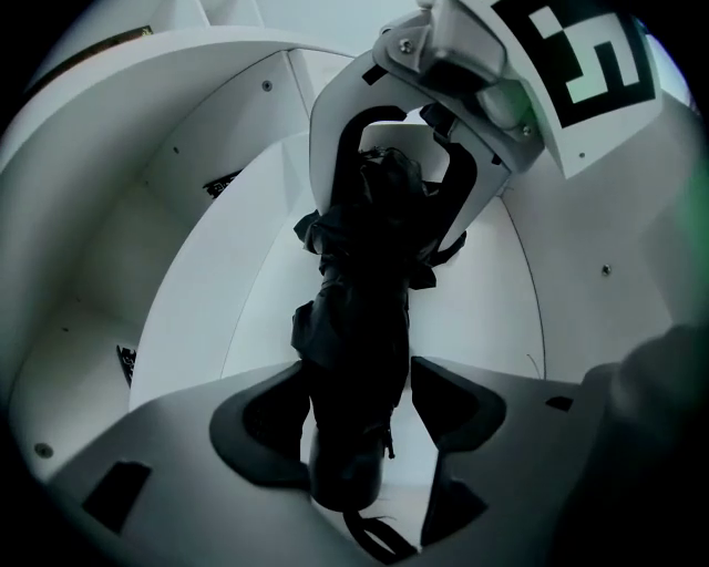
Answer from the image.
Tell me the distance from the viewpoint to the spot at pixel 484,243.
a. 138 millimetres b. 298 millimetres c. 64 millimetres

a

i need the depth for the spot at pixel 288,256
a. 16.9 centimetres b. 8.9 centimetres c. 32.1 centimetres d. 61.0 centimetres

a

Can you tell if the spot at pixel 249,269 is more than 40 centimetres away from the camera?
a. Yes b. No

b

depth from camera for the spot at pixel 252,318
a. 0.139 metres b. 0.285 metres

a

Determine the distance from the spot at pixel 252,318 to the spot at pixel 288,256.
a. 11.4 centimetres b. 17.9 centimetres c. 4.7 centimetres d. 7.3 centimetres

d

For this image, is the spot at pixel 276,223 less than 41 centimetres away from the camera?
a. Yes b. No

a

